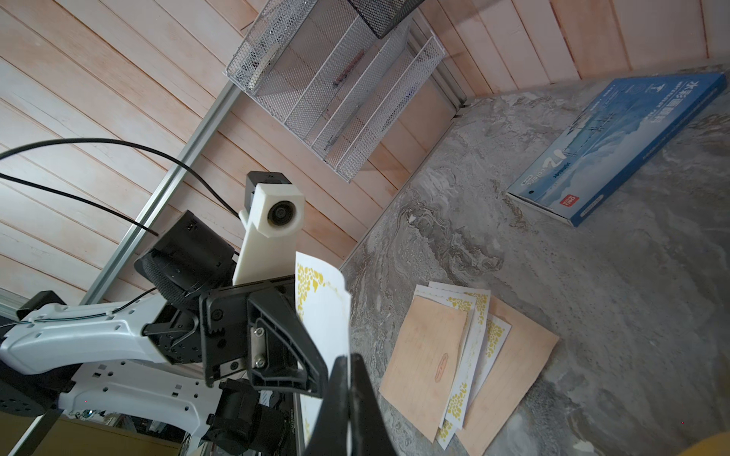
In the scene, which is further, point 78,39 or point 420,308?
point 78,39

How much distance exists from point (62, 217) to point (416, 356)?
0.754 m

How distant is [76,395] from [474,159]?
70.1 cm

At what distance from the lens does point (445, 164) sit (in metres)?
0.562

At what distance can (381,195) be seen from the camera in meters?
0.700

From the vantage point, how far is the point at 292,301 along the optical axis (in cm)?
16.6

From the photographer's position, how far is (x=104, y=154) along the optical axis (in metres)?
0.531

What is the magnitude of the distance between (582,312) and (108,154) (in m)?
0.816

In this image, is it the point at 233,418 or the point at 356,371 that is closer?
the point at 356,371

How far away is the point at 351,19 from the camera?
1.744 feet

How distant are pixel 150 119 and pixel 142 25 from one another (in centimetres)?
16.0

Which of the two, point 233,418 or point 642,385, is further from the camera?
point 233,418

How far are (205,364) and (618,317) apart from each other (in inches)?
13.44

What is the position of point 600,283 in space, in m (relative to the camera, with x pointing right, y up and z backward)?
(0.246, -0.054, -0.250)

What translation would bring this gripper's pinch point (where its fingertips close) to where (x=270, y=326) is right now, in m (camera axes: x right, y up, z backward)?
(-0.051, -0.008, -0.064)

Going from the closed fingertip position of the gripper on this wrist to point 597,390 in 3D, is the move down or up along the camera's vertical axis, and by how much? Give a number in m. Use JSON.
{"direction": "down", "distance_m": 0.080}

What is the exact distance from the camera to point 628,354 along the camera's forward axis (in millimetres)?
211

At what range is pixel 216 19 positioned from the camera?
0.518 metres

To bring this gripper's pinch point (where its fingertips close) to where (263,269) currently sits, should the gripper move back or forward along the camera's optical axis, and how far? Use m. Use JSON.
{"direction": "forward", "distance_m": 0.093}

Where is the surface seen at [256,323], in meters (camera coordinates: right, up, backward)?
(-0.062, -0.060, -0.167)

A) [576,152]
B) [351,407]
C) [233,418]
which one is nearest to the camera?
[351,407]

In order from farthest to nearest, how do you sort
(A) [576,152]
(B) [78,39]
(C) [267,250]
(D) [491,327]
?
(B) [78,39] > (A) [576,152] > (D) [491,327] > (C) [267,250]

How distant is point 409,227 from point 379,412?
0.496 m

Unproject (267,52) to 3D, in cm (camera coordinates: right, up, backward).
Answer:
(-15.4, 29.7, -47.0)

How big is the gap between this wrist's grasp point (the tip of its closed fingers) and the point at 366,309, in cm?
42.8

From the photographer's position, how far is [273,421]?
17.71 inches

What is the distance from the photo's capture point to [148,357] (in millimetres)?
274
